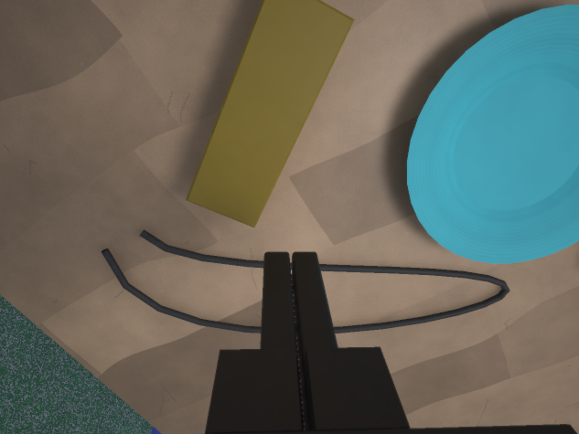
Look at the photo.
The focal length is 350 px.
line length the plate near 504,143 to the block near 267,104:
13.8cm
distance pixel 303,93 to pixel 424,81:
7.1cm
measured depth of the plate near 504,143:
20.3cm
